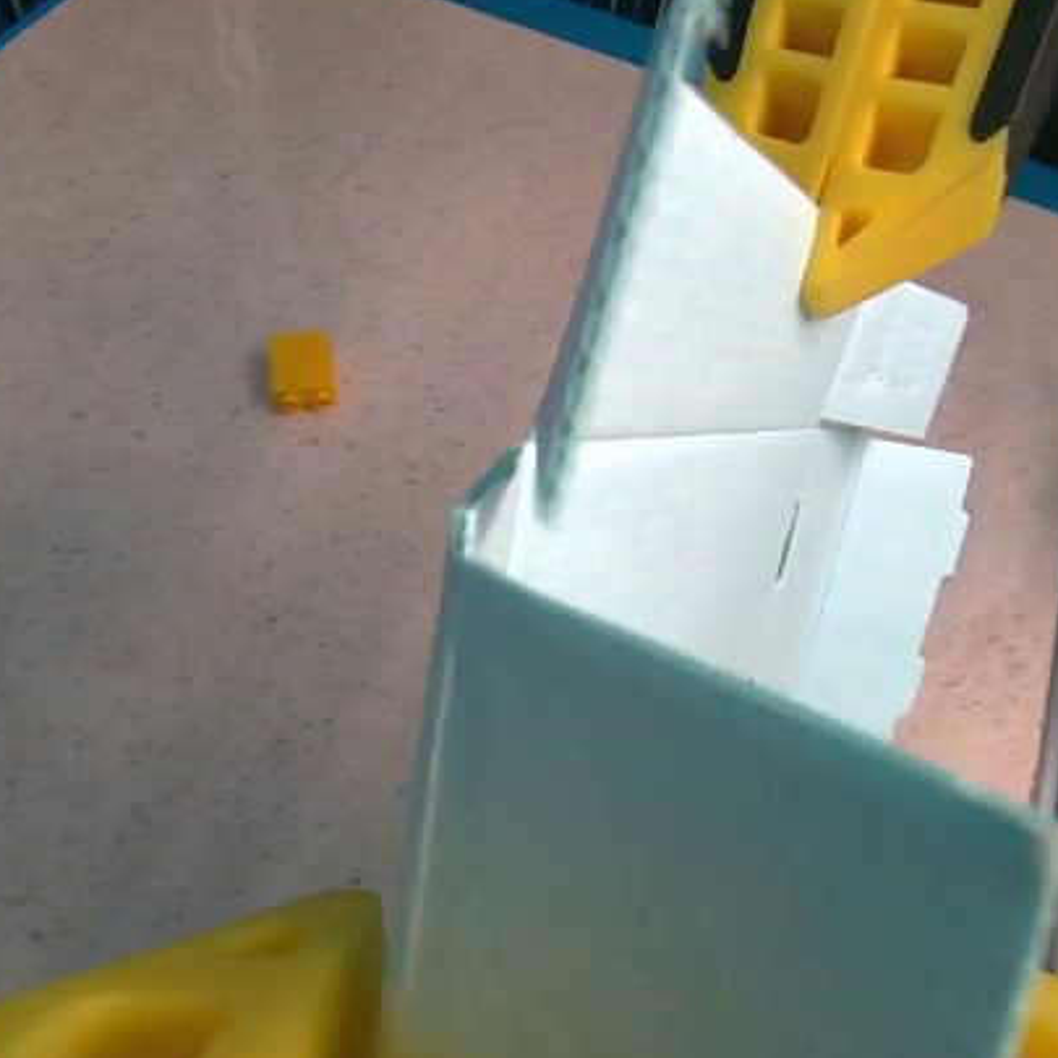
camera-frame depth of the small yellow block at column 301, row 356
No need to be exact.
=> I'd say 52 cm.
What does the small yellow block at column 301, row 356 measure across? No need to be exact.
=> I'd put it at 3 cm.
